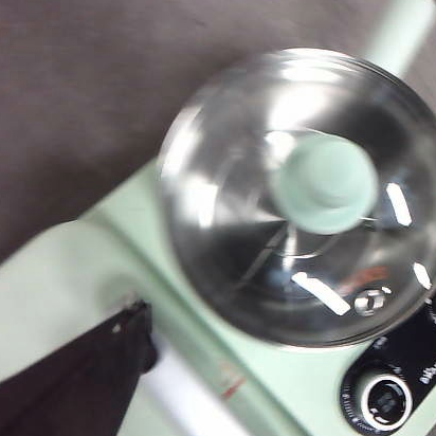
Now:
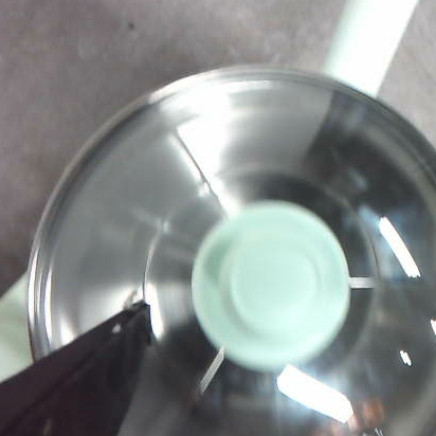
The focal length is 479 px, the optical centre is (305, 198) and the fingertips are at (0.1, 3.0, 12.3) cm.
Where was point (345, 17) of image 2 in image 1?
[378, 30]
